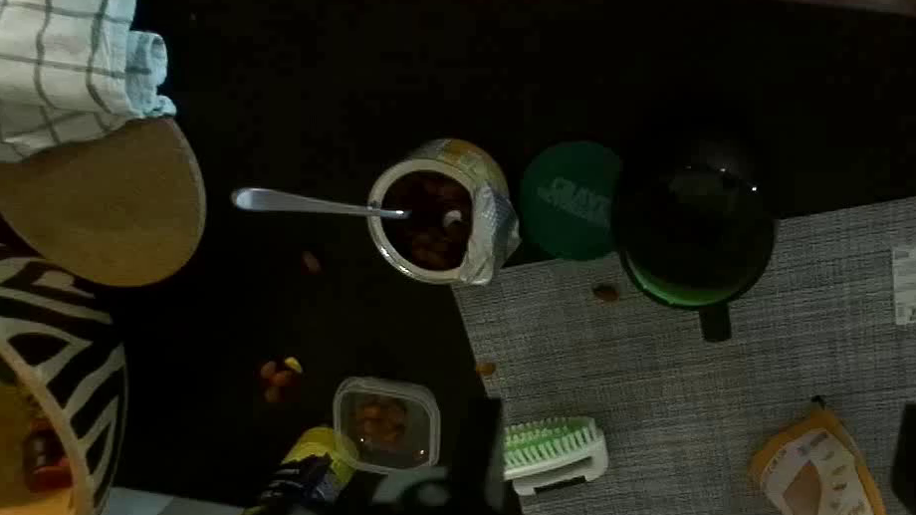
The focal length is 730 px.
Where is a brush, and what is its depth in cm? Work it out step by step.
Pixel: (562, 454)
Edges: (547, 418), (559, 484)
Size in pixels = sqrt((559 - 547)**2 + (484 - 418)**2) = 67 px
Physical size ~ 5.9 cm
Depth = focal length * physical size / size in pixels = 730 * 5.9 / 67 = 64.3 cm
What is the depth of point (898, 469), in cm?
16.1
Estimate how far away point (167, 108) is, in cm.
52.3
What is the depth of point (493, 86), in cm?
49.2
